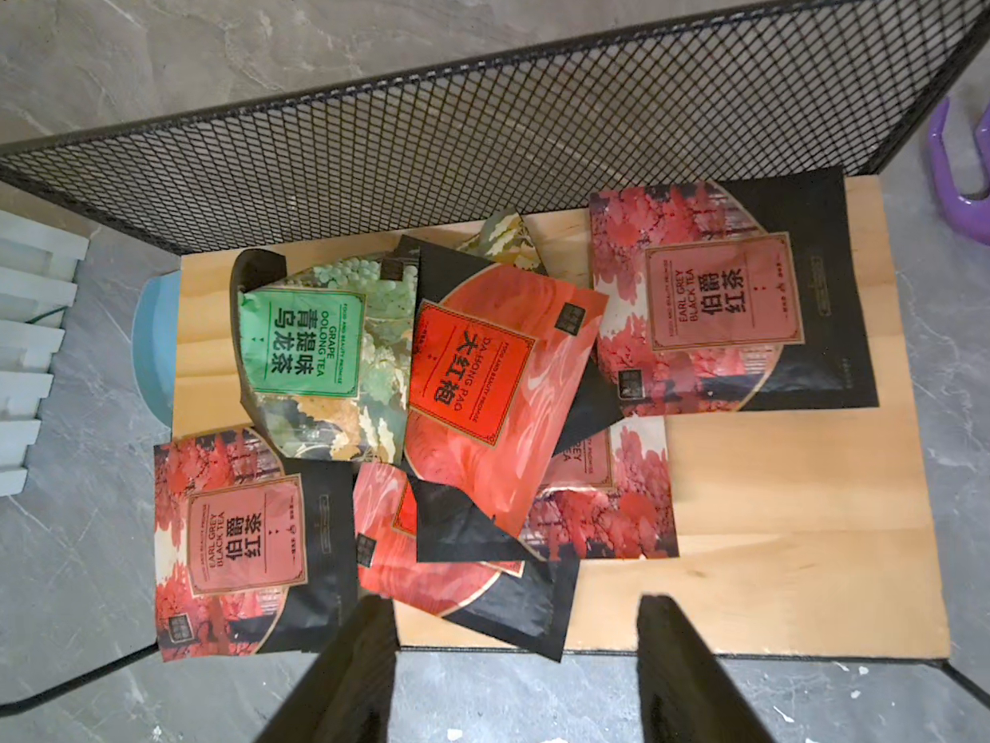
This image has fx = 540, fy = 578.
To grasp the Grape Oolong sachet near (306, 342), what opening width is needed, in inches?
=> My estimate is 2.6 in.
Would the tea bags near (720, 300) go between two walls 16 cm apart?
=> yes
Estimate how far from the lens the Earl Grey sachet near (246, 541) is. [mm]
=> The Earl Grey sachet near (246, 541) sits about 214 mm away.
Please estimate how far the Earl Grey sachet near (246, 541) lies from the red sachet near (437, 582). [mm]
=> It comes to 80 mm.
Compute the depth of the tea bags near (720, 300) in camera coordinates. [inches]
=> Maybe 7.7 in.
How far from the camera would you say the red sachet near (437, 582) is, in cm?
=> 19.8 cm.
